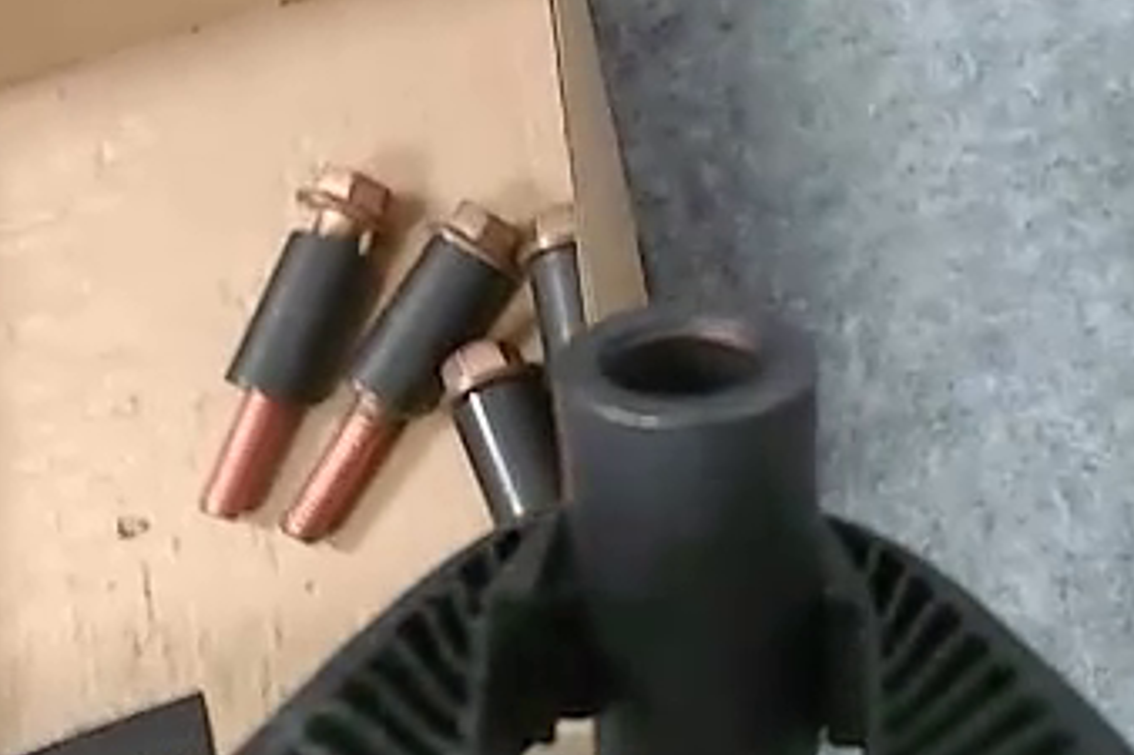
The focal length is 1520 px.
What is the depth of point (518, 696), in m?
0.115
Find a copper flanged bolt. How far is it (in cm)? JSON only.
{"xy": [313, 307], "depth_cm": 30.6}
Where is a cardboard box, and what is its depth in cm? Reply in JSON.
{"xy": [52, 72], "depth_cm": 35.7}
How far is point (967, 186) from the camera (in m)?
0.302
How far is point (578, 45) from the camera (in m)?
0.296
